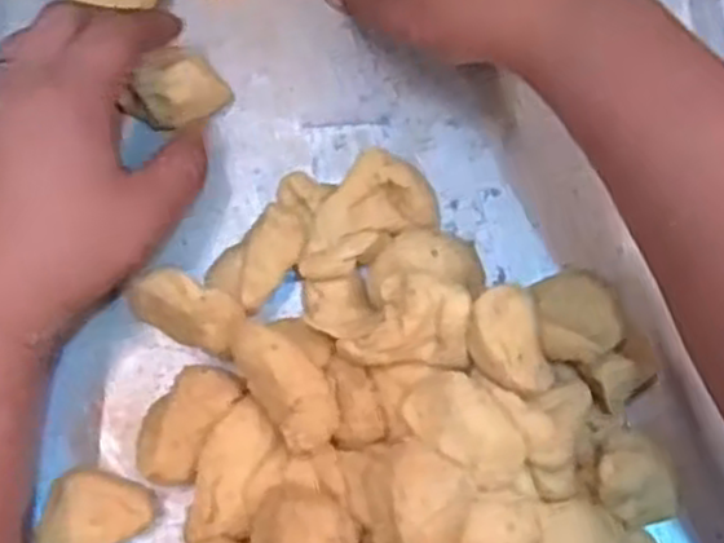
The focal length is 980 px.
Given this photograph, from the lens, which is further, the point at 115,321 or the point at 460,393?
the point at 115,321

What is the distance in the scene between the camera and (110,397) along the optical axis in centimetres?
39.1

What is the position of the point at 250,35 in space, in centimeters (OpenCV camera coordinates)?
(-4.9, -10.4, 42.4)

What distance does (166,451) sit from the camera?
1.208ft

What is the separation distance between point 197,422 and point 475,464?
104mm

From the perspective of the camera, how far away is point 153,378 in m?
0.40

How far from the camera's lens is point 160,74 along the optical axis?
0.40 m

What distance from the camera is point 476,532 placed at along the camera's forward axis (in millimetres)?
340

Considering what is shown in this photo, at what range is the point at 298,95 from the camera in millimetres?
420

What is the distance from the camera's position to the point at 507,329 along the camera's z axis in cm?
35.8

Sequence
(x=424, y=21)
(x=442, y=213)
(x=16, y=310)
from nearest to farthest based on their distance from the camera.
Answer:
(x=16, y=310) → (x=424, y=21) → (x=442, y=213)

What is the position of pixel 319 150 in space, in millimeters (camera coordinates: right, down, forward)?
(-18, -52, 416)

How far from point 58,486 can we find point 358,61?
21.2 centimetres

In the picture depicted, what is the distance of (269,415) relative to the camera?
365 mm

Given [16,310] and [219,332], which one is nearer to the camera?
[16,310]

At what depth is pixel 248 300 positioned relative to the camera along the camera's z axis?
1.248 ft

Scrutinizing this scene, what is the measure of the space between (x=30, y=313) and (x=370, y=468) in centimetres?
12.9

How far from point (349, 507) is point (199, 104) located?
170 millimetres

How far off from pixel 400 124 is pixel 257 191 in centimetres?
6.8

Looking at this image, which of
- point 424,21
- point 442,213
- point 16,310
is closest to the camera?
point 16,310

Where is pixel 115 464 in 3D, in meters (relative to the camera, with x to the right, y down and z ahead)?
(-0.097, 0.076, 0.386)

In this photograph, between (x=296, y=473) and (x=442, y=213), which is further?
(x=442, y=213)

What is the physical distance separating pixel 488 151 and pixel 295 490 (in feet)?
0.54
